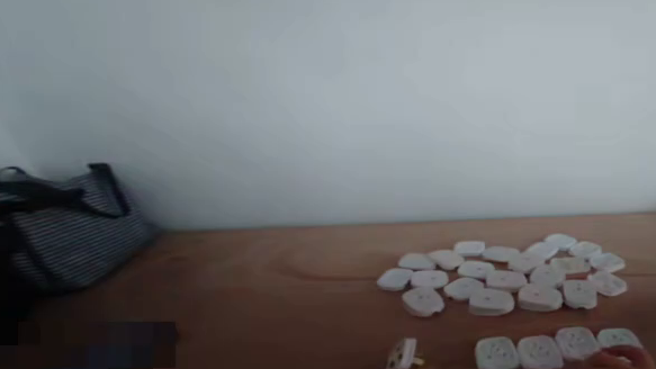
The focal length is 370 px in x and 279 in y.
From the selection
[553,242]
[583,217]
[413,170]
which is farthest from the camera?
[413,170]

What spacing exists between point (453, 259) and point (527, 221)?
18.8 centimetres

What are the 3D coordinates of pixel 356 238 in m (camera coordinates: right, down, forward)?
(0.040, 0.116, 0.625)

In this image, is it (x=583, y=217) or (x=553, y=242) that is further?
(x=583, y=217)

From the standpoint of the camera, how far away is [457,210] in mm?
639

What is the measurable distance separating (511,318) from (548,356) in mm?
69

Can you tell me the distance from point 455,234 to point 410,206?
0.125 meters

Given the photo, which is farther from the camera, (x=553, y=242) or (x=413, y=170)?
(x=413, y=170)

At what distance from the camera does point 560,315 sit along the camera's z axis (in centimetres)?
32.7

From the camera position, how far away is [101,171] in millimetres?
810

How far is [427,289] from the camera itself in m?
0.422

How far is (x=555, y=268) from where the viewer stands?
0.398m

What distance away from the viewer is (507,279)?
1.324ft

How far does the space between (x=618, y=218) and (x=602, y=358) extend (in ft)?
1.352

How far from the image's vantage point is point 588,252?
42.0 centimetres

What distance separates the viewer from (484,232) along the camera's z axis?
1.804ft

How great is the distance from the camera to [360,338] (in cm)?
38.8

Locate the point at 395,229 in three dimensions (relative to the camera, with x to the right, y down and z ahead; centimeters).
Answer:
(10.3, 10.1, 63.4)

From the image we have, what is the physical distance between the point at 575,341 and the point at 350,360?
21.8cm

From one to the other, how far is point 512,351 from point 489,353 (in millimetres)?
22

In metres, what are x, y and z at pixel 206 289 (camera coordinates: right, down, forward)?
(-0.146, 0.182, 0.578)

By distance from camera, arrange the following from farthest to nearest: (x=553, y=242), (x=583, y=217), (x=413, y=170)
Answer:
(x=413, y=170) > (x=583, y=217) > (x=553, y=242)
